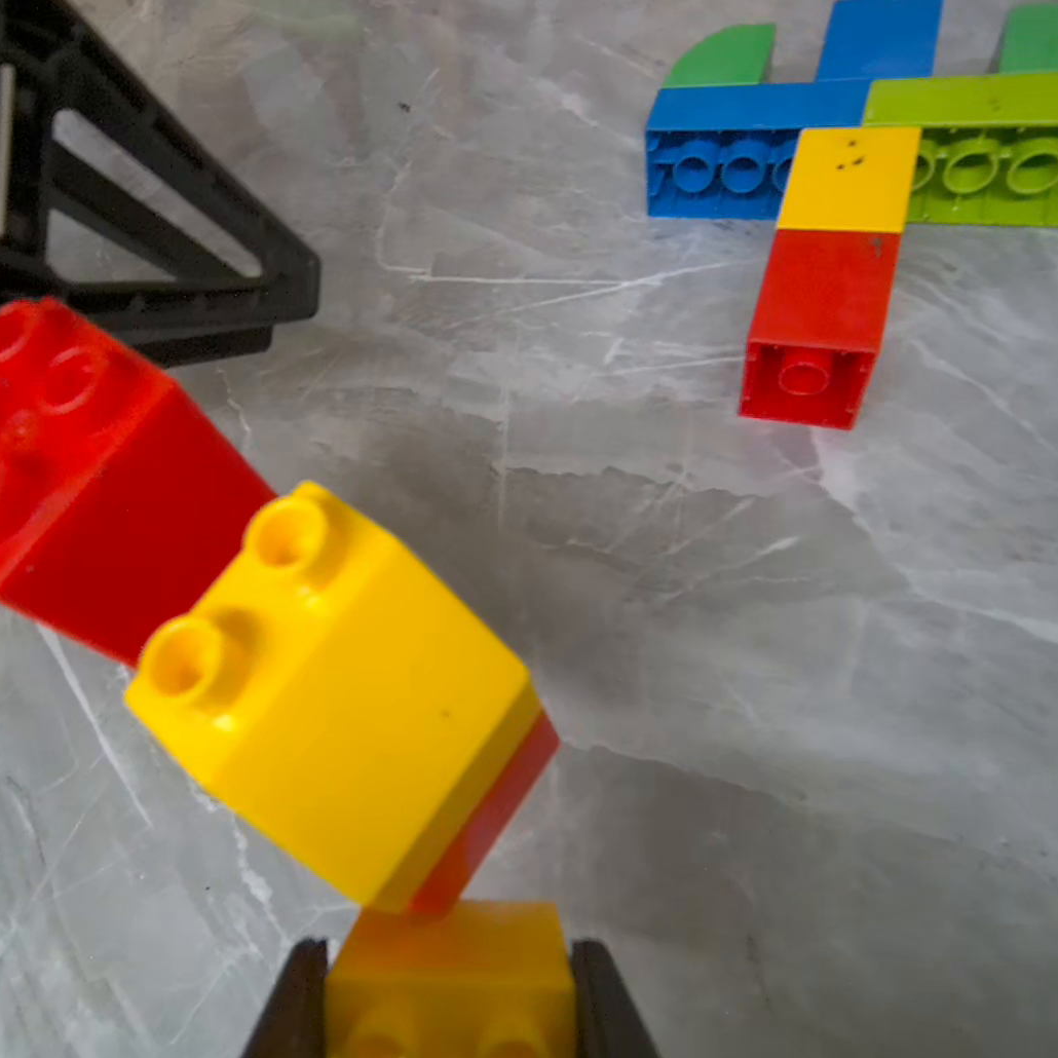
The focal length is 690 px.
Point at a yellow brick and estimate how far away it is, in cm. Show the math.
Position in the image: (330, 691)
Opposite edges: (206, 591), (479, 801)
Size in pixels = sqrt((479 - 206)^2 + (801 - 591)^2) = 344 px
True size ≈ 4.0 cm
Depth = focal length * true size / size in pixels = 690 * 4.0 / 344 = 8.0 cm
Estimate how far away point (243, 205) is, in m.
0.159
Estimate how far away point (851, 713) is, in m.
0.171
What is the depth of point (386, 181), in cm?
30.7
